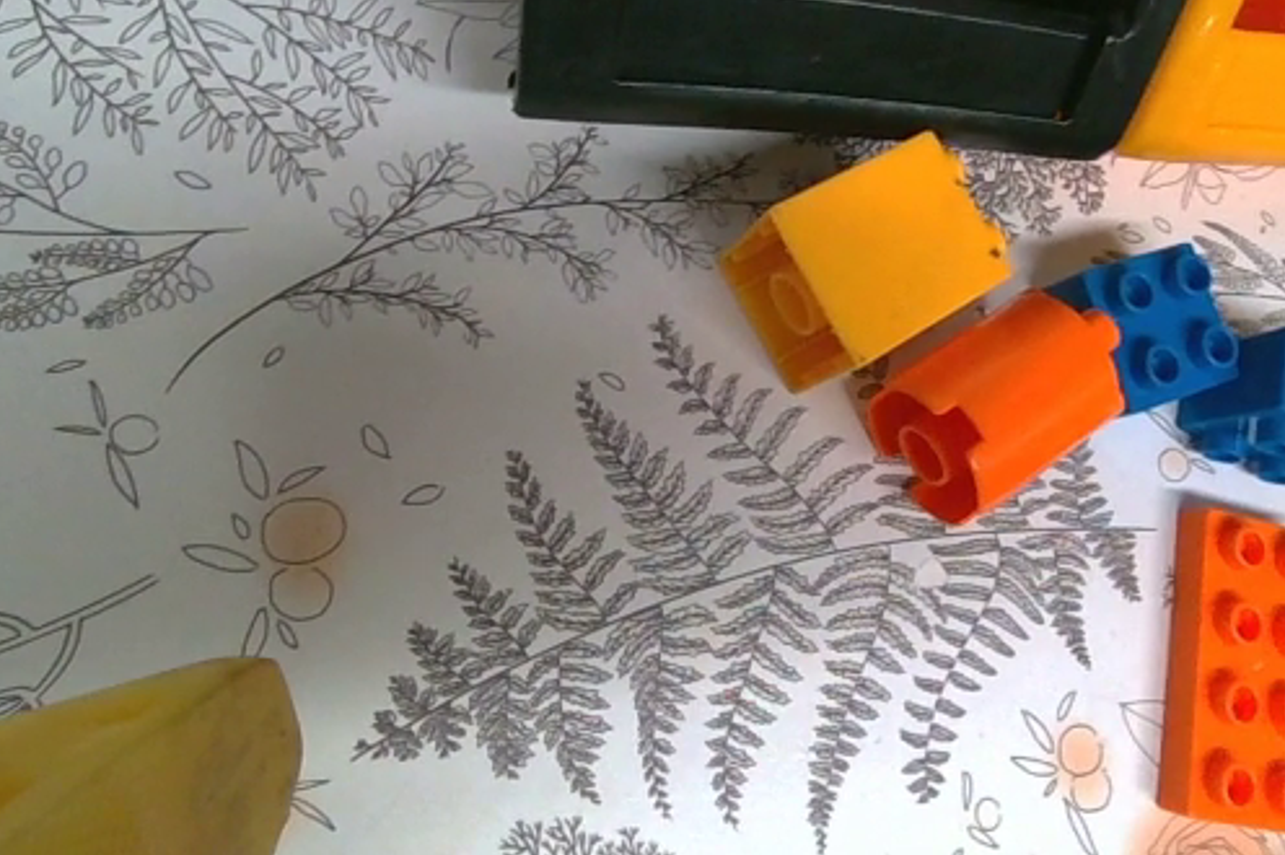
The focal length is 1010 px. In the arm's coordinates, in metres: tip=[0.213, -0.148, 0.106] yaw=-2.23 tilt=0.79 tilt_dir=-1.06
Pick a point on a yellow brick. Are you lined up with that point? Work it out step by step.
Yellow brick: pixel (884, 250)
Spot straight below the gripper: (597, 652)
Error right in the image: about 0.042 m
Error up in the image: about 0.068 m
Image right, in the arm's axes = (cos(yaw), sin(yaw)) = (cos(-2.23), sin(-2.23)) = (-0.612, -0.790)
Image up, in the arm's axes = (-sin(yaw), cos(yaw)) = (0.790, -0.612)
Move = error right * image right + error up * image up = 0.042 * (-0.612, -0.790) + 0.068 * (0.790, -0.612) = (0.028, -0.075) m
New position = tip + move = (0.213, -0.148) + (0.028, -0.075) = (0.241, -0.223) m
Length of the move = sqrt(0.028^2 + (-0.075)^2) = 0.080 m
Lined up (within 0.02 m)? 0.080 >= 0.02, so no
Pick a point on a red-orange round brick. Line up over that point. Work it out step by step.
Red-orange round brick: pixel (1001, 405)
Spot straight below the gripper: (597, 652)
Error right in the image: about 0.066 m
Error up in the image: about 0.042 m
Image right, in the arm's axes = (cos(yaw), sin(yaw)) = (cos(-2.23), sin(-2.23)) = (-0.612, -0.790)
Image up, in the arm's axes = (-sin(yaw), cos(yaw)) = (0.790, -0.612)
Move = error right * image right + error up * image up = 0.066 * (-0.612, -0.790) + 0.042 * (0.790, -0.612) = (-0.007, -0.078) m
New position = tip + move = (0.213, -0.148) + (-0.007, -0.078) = (0.206, -0.226) m
Length of the move = sqrt((-0.007)^2 + (-0.078)^2) = 0.078 m
Already lined up (within 0.02 m)? 0.078 >= 0.02, so no
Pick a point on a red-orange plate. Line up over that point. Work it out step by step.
Red-orange plate: pixel (1239, 664)
Spot straight below the gripper: (597, 652)
Error right in the image: about 0.135 m
Error up in the image: about -0.006 m
Image right, in the arm's axes = (cos(yaw), sin(yaw)) = (cos(-2.23), sin(-2.23)) = (-0.612, -0.790)
Image up, in the arm's axes = (-sin(yaw), cos(yaw)) = (0.790, -0.612)
Move = error right * image right + error up * image up = 0.135 * (-0.612, -0.790) + (-0.006) * (0.790, -0.612) = (-0.087, -0.103) m
New position = tip + move = (0.213, -0.148) + (-0.087, -0.103) = (0.126, -0.251) m
Length of the move = sqrt((-0.087)^2 + (-0.103)^2) = 0.135 m
Already lined up (within 0.02 m)? 0.135 >= 0.02, so no
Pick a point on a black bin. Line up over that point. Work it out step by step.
Black bin: pixel (819, 42)
Spot straight below the gripper: (597, 652)
Error right in the image: about 0.028 m
Error up in the image: about 0.103 m
Image right, in the arm's axes = (cos(yaw), sin(yaw)) = (cos(-2.23), sin(-2.23)) = (-0.612, -0.790)
Image up, in the arm's axes = (-sin(yaw), cos(yaw)) = (0.790, -0.612)
Move = error right * image right + error up * image up = 0.028 * (-0.612, -0.790) + 0.103 * (0.790, -0.612) = (0.064, -0.085) m
New position = tip + move = (0.213, -0.148) + (0.064, -0.085) = (0.277, -0.233) m
Length of the move = sqrt(0.064^2 + (-0.085)^2) = 0.106 m
Already lined up (within 0.02 m)? 0.106 >= 0.02, so no
